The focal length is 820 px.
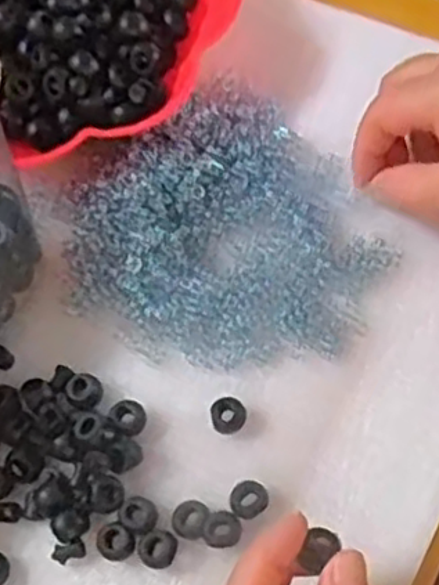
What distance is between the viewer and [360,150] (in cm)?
42.7

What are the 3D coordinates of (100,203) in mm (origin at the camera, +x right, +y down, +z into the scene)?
(-61, -44, 447)

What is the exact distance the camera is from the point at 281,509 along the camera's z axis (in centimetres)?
37.8

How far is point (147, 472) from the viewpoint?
0.395 m

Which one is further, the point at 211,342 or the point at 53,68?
the point at 53,68

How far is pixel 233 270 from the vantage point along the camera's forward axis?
43.0 centimetres

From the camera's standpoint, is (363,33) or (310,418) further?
(363,33)

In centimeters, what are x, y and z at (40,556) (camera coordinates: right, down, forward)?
(-8.4, 12.4, 38.3)

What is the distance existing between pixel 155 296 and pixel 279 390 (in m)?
0.080

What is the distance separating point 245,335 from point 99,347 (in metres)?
0.075

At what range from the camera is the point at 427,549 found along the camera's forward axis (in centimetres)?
35.9

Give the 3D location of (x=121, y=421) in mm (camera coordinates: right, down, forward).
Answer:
(-47, 63, 398)

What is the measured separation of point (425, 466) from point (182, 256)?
0.536ft

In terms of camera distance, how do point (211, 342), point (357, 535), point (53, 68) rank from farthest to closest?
point (53, 68) > point (211, 342) > point (357, 535)

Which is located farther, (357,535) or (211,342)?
(211,342)

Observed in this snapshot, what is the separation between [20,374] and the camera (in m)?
0.429

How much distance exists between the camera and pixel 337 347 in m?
0.408

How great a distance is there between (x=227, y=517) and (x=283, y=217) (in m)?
0.160

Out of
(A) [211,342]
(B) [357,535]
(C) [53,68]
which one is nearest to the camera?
(B) [357,535]

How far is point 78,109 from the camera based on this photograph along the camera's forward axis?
461mm

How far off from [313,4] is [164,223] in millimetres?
174

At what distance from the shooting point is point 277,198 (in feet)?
1.449

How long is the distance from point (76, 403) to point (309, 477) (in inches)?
4.70
